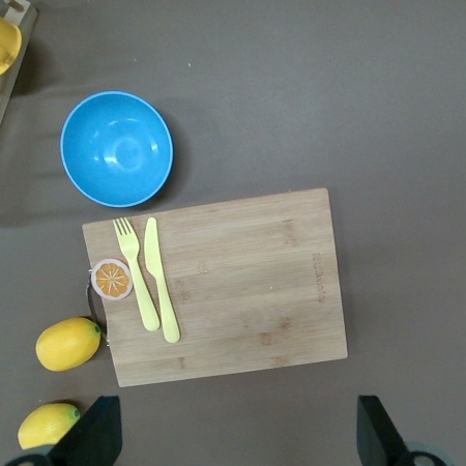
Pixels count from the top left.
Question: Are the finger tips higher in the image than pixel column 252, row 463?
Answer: Yes.

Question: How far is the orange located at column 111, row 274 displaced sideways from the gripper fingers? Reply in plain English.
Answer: Roughly 0.199 metres to the left for the orange located at column 111, row 274.

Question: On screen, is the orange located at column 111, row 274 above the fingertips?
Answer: Yes.

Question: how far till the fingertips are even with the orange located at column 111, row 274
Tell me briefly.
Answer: Around 0.379 metres forward.

